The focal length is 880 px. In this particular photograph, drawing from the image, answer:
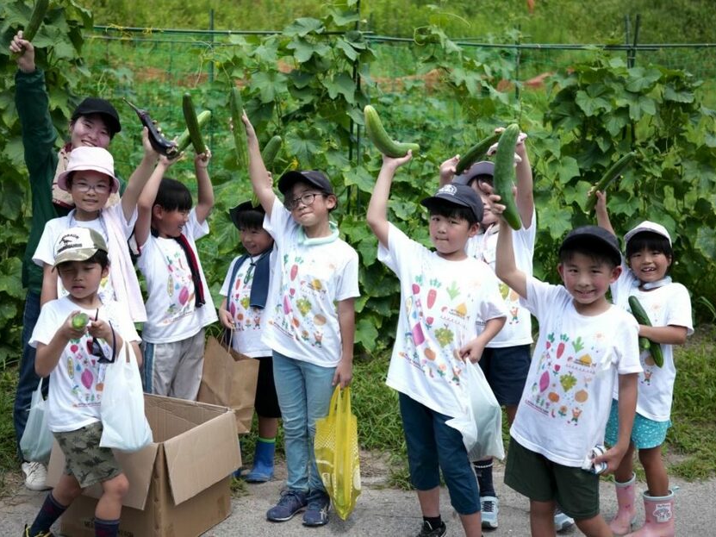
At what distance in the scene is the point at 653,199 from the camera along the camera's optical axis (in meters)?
7.47

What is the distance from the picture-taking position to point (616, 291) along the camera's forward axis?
4680mm

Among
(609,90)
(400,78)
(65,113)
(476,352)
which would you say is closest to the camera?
(476,352)

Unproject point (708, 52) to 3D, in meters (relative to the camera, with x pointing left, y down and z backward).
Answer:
(-3.37, -2.08, -8.51)

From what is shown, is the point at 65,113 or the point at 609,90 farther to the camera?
the point at 609,90

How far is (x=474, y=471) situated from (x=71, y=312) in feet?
7.29

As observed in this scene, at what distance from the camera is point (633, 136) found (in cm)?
747

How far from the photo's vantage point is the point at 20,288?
21.1ft

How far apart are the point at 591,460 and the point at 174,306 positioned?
238 cm

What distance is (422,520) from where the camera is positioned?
4.81 meters

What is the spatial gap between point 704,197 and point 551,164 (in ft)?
4.57

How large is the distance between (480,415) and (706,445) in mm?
2385

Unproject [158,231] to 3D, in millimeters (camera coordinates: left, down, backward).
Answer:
(1117, -207, -4903)

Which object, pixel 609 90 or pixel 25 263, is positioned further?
pixel 609 90

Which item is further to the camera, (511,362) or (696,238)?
(696,238)

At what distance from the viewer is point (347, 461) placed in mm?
4508

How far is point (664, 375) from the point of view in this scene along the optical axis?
4.48 metres

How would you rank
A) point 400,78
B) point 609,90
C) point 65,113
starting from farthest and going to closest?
point 400,78
point 609,90
point 65,113

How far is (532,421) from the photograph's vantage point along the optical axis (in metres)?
3.91

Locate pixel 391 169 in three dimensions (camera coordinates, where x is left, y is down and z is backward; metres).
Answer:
(-0.16, -0.48, -4.30)

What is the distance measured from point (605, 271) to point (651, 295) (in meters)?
0.85

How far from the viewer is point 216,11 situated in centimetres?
1612

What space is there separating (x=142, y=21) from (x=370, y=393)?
1077 cm
